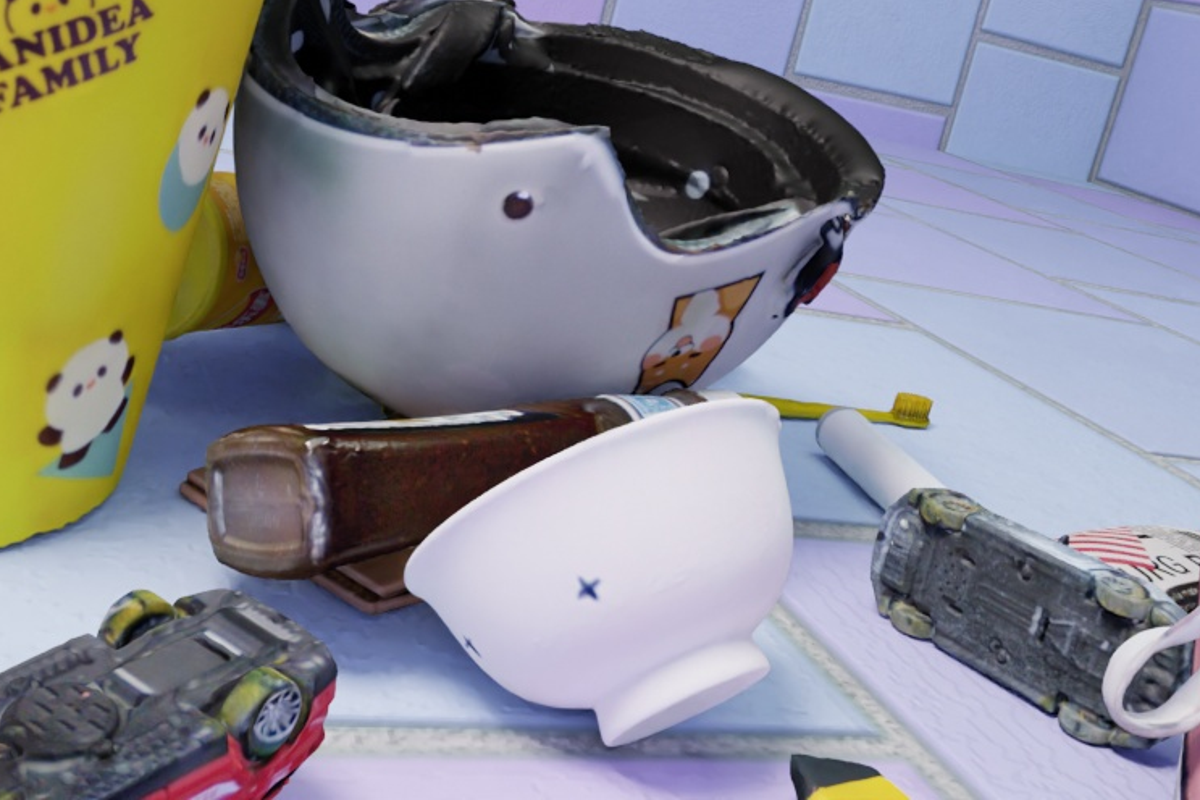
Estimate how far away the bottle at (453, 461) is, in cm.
47.8
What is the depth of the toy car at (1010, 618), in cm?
51.8
